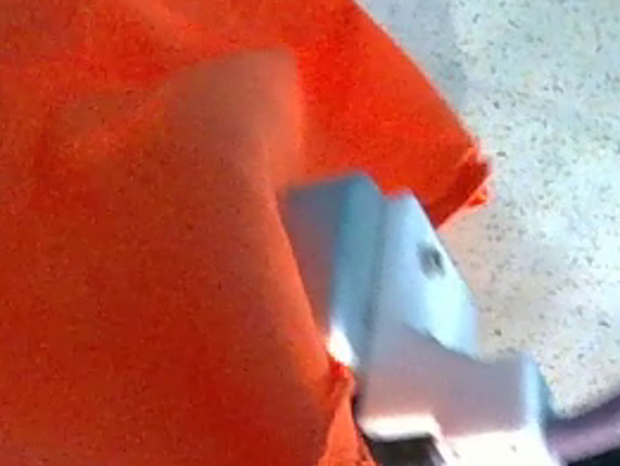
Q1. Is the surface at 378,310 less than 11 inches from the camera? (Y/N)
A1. Y.

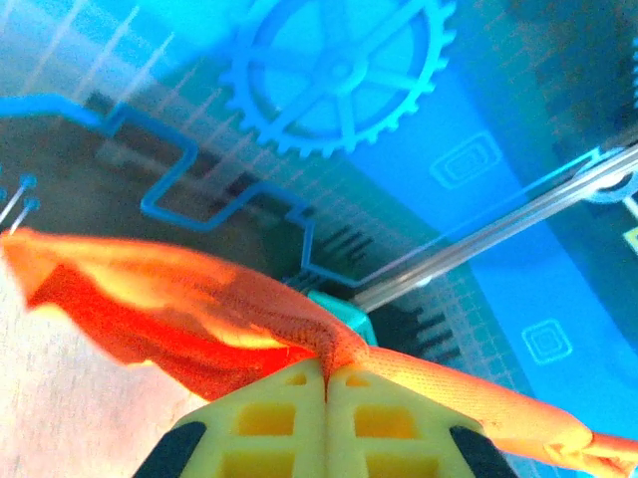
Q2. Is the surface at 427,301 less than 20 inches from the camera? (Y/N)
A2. N.

